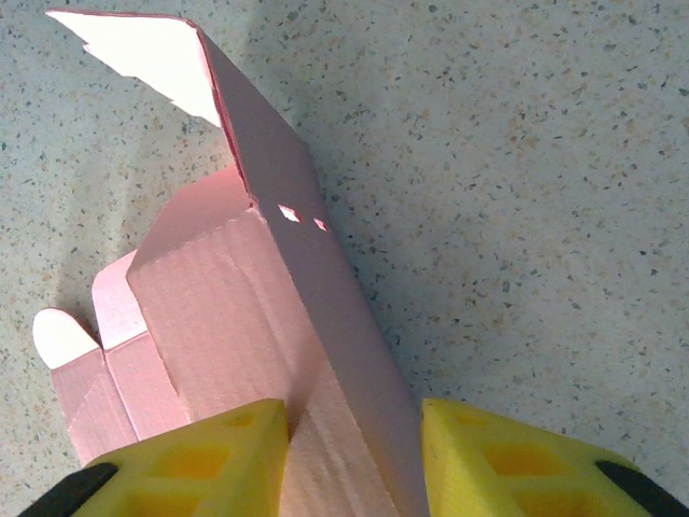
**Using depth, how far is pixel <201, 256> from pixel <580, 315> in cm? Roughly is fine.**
Roughly 15cm in a straight line.

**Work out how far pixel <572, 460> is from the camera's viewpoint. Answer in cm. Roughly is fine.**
6cm from the camera.

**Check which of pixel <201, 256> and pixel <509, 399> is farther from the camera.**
Pixel <509, 399> is the farther one.

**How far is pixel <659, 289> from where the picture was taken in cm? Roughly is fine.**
That's 16cm.

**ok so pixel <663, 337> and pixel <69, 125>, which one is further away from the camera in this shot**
That would be pixel <69, 125>.

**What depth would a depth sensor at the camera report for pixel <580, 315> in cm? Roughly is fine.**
Somewhere near 17cm.

